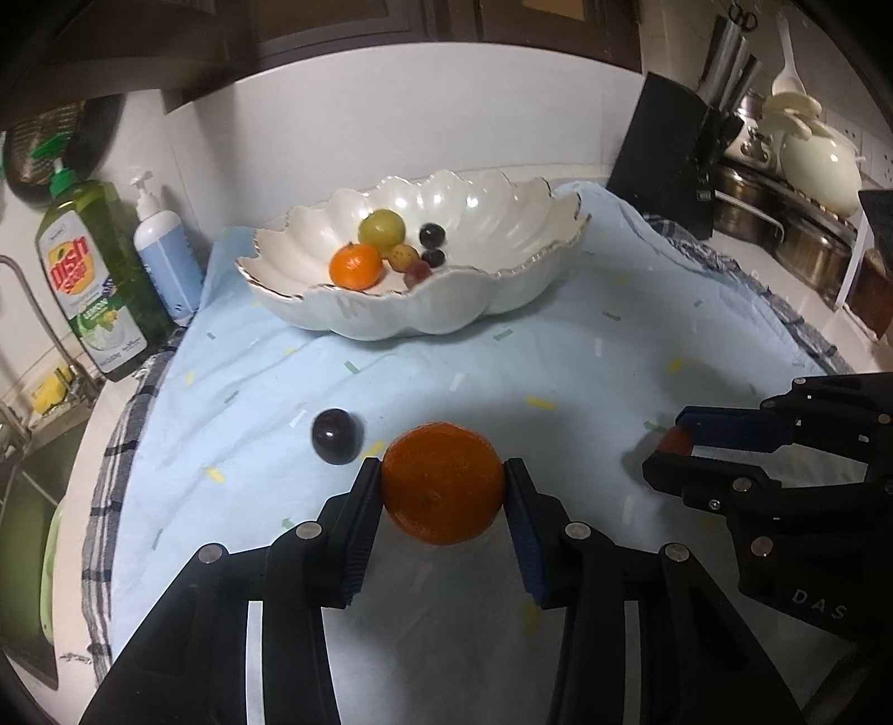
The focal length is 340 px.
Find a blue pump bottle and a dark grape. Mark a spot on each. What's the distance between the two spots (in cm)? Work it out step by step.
Blue pump bottle: pixel (165, 251), depth ≈ 24.5 cm
Dark grape: pixel (334, 435), depth ≈ 16.0 cm
Offset across the image ≈ 27.8 cm
Depth offset = 24.5 - 16.0 = 8.5 cm
Straight-line distance = sqrt(offset across the image^2 + depth offset^2) = sqrt(27.8^2 + 8.5^2) = 29.1 cm
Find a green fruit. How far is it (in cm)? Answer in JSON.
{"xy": [381, 228], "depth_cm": 29.2}
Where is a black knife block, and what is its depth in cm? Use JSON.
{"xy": [670, 162], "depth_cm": 30.0}
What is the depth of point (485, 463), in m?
0.108
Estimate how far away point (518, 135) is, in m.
0.371
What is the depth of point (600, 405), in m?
0.176
